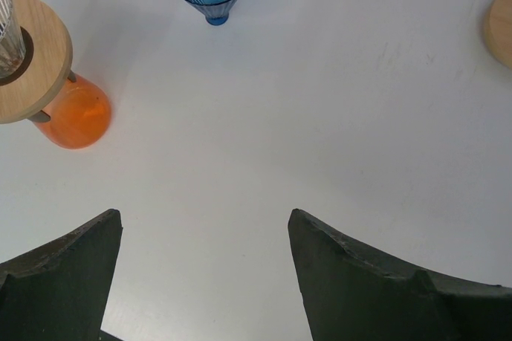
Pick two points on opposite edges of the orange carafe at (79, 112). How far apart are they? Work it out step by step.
Real size: about 8.5 cm
Opposite edges: (56, 143), (98, 88)
Size in the image = sqrt((98 - 56)^2 + (143 - 88)^2) = 69 px
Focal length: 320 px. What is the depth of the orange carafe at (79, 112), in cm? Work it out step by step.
Distance from the camera = focal length * real size / size in the image = 320 * 8.5 / 69 = 39.4 cm
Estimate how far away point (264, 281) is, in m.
0.36
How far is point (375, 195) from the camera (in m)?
0.36
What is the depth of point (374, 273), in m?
0.08
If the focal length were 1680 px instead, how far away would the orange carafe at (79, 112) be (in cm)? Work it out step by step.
Distance from the camera = focal length * real size / size in the image = 1680 * 8.5 / 69 = 207.0 cm
